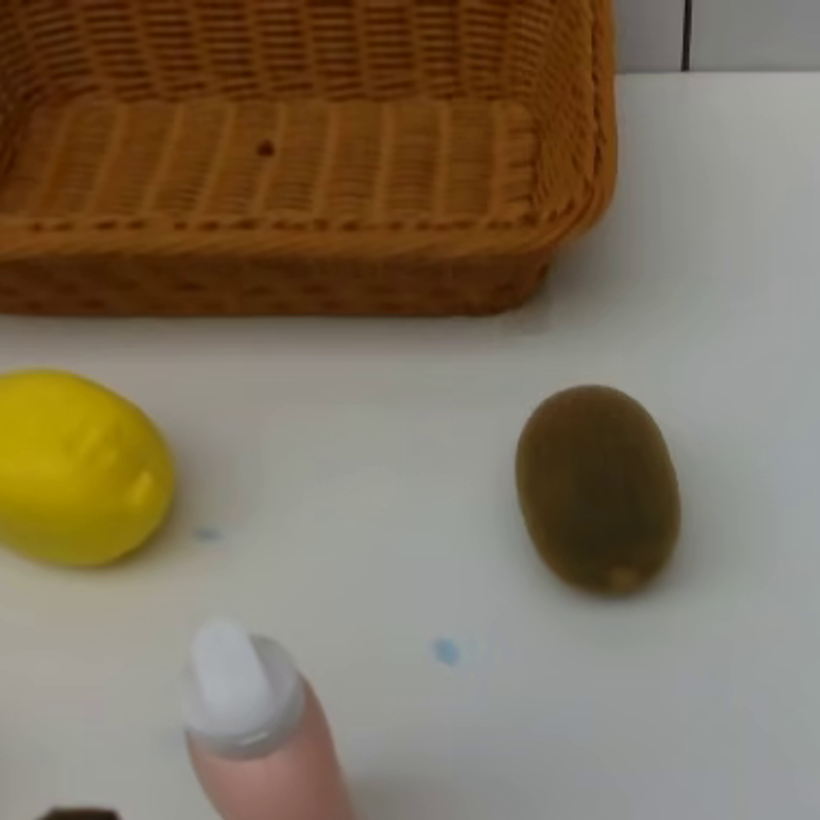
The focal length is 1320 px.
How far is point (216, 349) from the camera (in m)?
0.52
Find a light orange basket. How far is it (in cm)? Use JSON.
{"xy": [109, 157], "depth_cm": 60.0}
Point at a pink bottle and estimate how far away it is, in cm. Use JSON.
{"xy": [259, 744], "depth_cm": 29.2}
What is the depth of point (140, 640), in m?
0.44
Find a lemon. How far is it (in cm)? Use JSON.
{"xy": [42, 457], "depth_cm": 41.9}
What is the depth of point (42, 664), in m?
0.43
